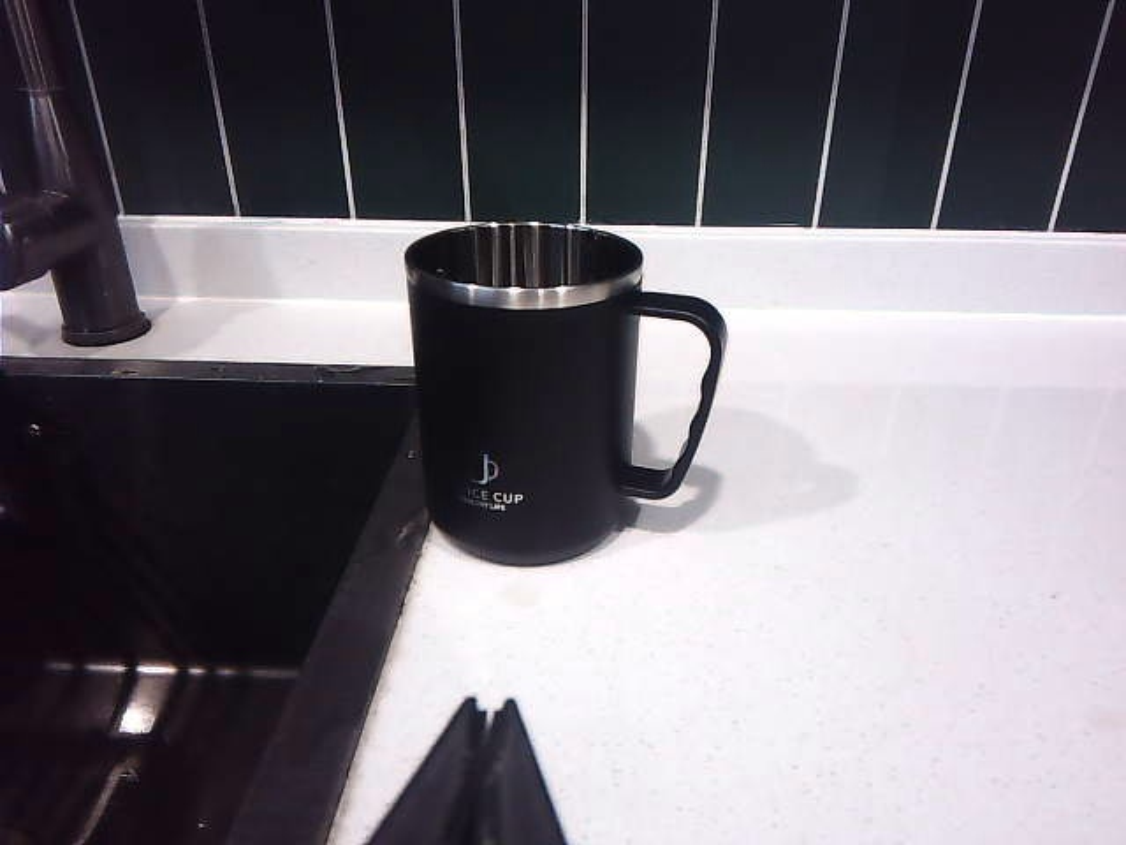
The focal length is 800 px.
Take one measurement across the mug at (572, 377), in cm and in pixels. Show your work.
Actual size: about 12.7 cm
Edge pixels: (560, 225), (587, 551)
Size in pixels = sqrt((587 - 560)^2 + (551 - 225)^2) = 327 px
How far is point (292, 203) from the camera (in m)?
0.54
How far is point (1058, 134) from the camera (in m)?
0.50
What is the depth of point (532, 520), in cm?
28.6
